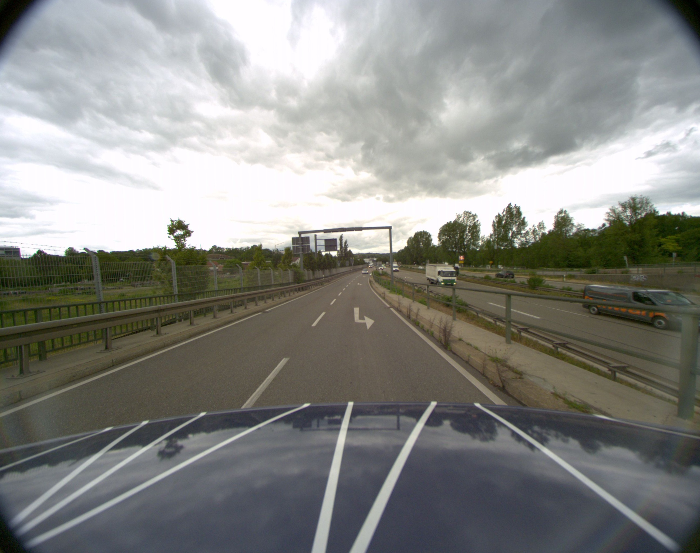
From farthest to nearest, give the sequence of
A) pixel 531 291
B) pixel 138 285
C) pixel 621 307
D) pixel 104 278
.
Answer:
1. pixel 531 291
2. pixel 621 307
3. pixel 138 285
4. pixel 104 278

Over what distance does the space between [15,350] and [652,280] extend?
46.5 m

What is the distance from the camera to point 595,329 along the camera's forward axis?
13419mm

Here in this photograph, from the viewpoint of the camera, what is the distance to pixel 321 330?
7.72 metres

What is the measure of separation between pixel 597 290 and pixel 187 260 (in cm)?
2413

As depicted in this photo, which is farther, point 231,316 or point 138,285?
point 231,316

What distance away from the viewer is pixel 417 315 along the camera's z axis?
9091 mm

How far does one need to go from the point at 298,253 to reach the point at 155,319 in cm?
2479

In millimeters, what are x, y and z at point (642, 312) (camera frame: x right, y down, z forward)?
(16447, 1850, 13888)

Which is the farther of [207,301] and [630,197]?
[630,197]

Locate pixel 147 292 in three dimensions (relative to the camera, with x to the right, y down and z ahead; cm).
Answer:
(-608, 40, 732)

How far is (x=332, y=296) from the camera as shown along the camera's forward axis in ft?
65.7

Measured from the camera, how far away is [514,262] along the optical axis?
7305cm

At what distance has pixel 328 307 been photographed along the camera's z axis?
44.0 feet

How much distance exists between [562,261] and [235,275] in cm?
7032

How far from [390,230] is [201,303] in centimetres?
2383

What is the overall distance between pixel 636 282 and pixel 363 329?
40338mm

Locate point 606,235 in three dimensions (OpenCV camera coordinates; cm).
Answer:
(4944, -843, 4763)

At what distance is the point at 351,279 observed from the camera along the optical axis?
167 feet

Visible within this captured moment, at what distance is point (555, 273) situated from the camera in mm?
48995

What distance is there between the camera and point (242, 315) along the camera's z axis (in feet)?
35.0

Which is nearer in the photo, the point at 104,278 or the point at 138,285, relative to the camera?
the point at 104,278

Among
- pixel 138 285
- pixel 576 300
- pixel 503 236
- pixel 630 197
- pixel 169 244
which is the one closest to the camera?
pixel 138 285
